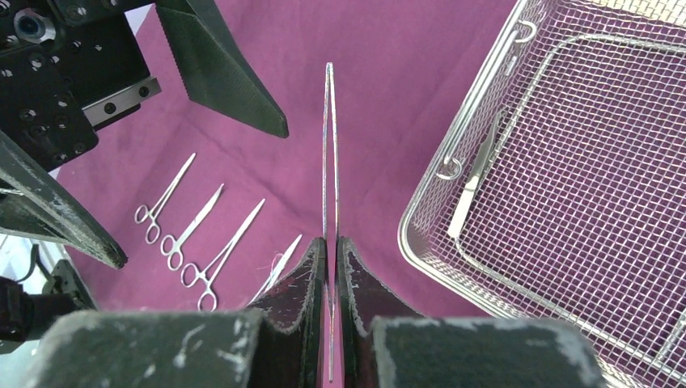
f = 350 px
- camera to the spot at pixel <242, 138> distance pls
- 17.4 inches.
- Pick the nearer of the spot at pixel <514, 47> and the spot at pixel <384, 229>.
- The spot at pixel <514, 47>.
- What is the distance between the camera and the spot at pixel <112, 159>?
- 22.3 inches.
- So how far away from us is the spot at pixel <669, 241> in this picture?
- 9.2 inches.
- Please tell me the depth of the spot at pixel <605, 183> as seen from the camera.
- 10.2 inches.
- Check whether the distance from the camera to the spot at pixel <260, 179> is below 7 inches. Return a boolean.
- False
